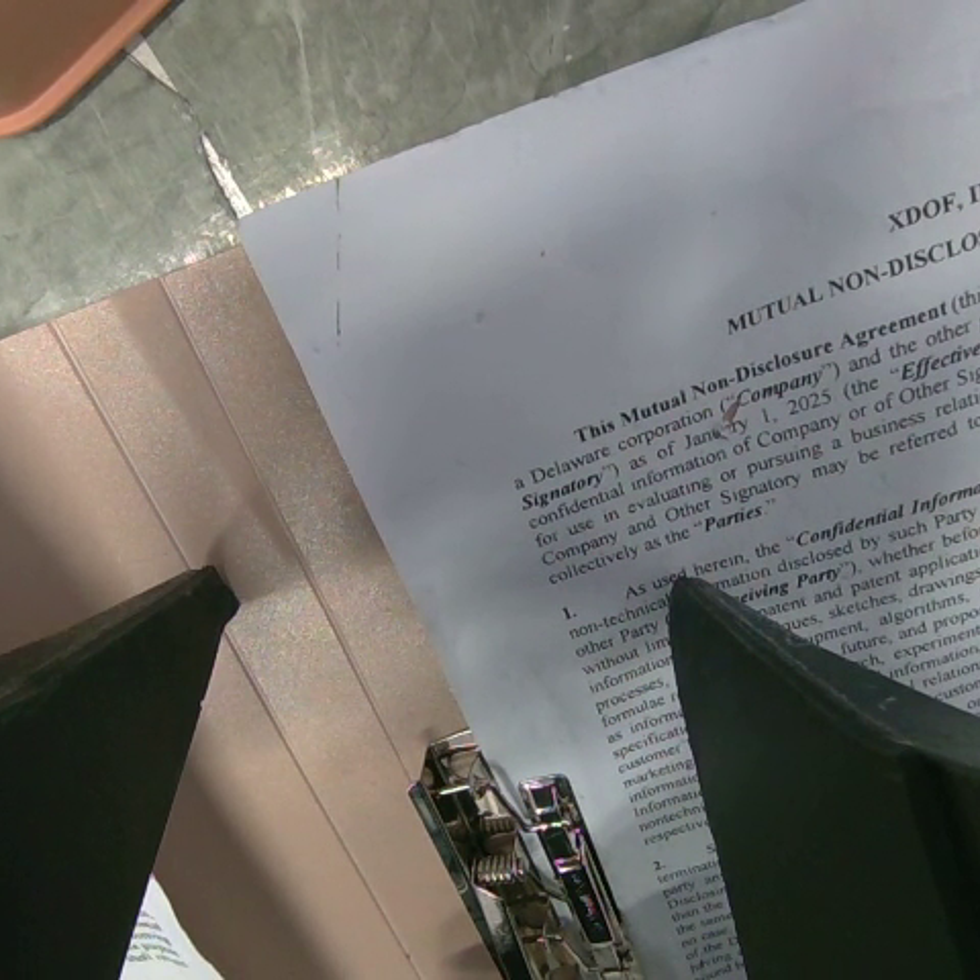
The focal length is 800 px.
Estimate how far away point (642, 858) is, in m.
0.178
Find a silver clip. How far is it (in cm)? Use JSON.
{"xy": [509, 850], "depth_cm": 17.2}
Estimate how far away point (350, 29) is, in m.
0.116
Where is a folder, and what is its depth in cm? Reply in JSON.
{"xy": [68, 470], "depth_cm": 14.2}
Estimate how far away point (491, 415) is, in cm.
13.8
